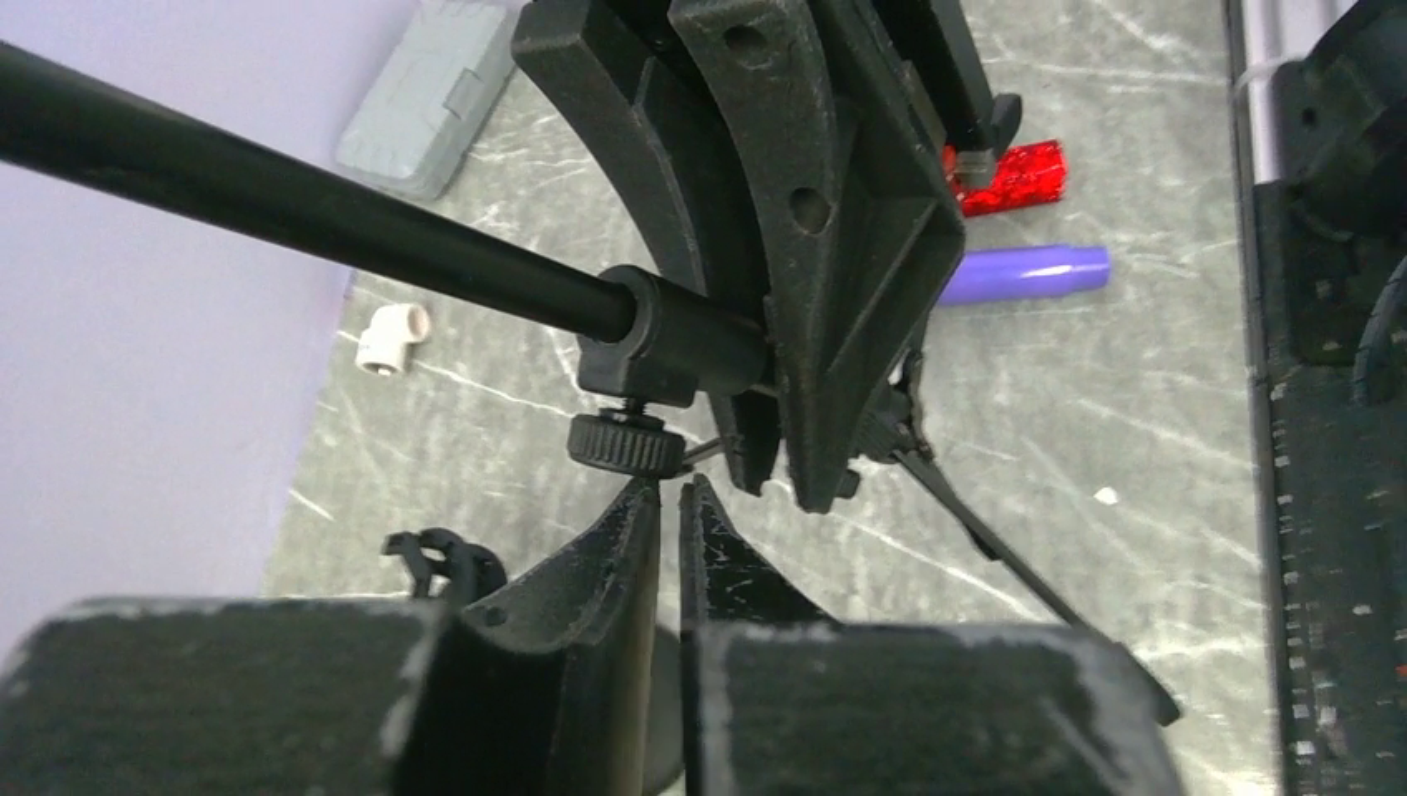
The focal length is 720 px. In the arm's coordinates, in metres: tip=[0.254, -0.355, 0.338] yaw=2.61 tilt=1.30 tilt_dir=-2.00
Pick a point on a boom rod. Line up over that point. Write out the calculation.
Boom rod: pixel (299, 209)
Going straight down, the gripper lands at: (672, 486)
Gap right in the image: about -0.007 m
Gap up in the image: about 0.008 m
Image right, in the arm's axes = (cos(yaw), sin(yaw)) = (cos(2.61), sin(2.61)) = (-0.862, 0.507)
Image up, in the arm's axes = (-sin(yaw), cos(yaw)) = (-0.507, -0.862)
Move = gap right * image right + gap up * image up = -0.007 * (-0.862, 0.507) + 0.008 * (-0.507, -0.862) = (0.002, -0.010) m
Target = tip + move = (0.254, -0.355) + (0.002, -0.010) = (0.256, -0.365) m
Length of the move = sqrt(0.002^2 + (-0.010)^2) = 0.010 m
Lined up to begin with (within 0.02 m)? 0.010 < 0.02, so yes
